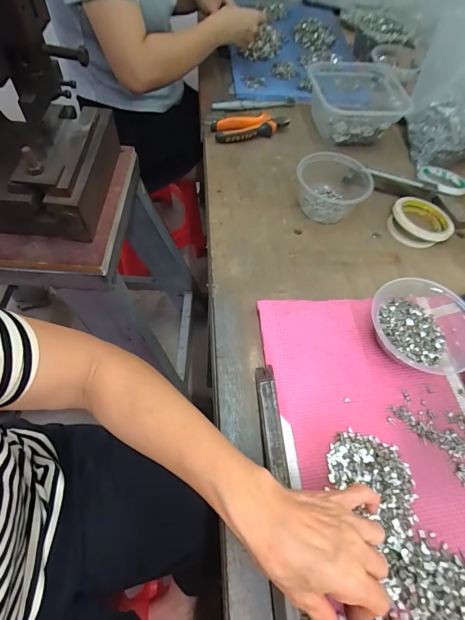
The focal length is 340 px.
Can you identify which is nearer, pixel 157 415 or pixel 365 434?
pixel 157 415

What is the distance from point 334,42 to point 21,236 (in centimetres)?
89.3

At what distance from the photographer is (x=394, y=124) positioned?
2.014 ft

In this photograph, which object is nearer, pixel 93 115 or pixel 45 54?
pixel 45 54

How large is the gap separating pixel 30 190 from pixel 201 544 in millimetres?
570

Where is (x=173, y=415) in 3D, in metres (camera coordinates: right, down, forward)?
(-0.052, 0.094, 0.298)

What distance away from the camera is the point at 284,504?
270 millimetres

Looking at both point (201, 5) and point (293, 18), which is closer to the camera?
point (201, 5)

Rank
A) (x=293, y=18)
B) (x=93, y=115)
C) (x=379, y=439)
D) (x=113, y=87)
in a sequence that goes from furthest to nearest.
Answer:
(x=293, y=18) → (x=113, y=87) → (x=93, y=115) → (x=379, y=439)

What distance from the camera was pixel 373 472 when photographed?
1.115ft

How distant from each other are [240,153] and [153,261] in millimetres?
490

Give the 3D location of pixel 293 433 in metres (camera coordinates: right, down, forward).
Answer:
(0.065, 0.133, 0.362)

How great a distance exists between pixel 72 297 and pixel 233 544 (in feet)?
1.454

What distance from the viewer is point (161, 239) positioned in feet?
2.754

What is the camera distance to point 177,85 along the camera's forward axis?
2.406ft

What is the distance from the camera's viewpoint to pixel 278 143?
625 mm

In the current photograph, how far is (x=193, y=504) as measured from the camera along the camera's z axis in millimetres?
527

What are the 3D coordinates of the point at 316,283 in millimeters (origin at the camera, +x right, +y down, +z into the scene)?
(119, -38, 477)

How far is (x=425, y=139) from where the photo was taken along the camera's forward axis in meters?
0.617

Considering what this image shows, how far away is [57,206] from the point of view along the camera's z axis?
0.472m

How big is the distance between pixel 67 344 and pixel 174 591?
2.298 feet

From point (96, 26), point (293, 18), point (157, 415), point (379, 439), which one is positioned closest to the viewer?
point (157, 415)

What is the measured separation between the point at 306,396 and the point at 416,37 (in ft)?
2.928
